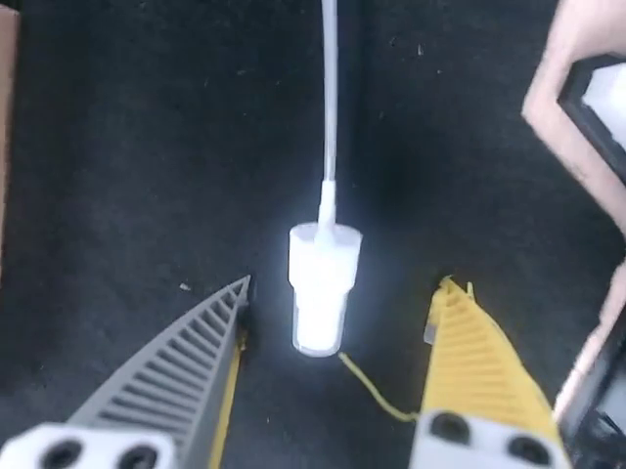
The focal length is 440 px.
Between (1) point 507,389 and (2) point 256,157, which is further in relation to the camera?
(2) point 256,157

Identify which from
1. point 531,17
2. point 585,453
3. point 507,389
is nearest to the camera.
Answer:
point 507,389

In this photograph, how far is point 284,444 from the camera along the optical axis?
182 mm

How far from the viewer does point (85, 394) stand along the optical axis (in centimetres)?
18.4

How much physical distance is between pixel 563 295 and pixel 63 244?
0.601ft

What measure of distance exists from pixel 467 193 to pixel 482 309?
43 millimetres

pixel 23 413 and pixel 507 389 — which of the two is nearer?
pixel 507 389

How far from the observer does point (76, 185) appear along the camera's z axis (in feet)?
0.54

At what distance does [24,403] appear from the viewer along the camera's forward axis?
0.19 metres

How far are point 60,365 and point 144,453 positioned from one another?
0.14 metres

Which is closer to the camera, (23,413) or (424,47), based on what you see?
(424,47)

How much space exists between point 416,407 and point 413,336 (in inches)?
1.19

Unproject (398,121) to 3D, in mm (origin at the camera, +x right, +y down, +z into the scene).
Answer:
(32, -36, 149)

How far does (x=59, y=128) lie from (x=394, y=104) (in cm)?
11.8

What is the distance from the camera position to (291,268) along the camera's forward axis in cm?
14.7

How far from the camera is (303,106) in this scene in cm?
15.0

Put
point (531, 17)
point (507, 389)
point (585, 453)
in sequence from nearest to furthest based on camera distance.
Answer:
point (507, 389), point (531, 17), point (585, 453)

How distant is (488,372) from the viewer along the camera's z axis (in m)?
0.09

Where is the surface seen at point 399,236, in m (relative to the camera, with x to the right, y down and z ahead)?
(0.035, 0.003, 0.158)

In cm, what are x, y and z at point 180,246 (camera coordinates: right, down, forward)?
(-4.5, 0.7, 16.5)

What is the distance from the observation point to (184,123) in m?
0.15

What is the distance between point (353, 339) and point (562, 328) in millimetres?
75

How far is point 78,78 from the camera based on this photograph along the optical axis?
0.510 feet
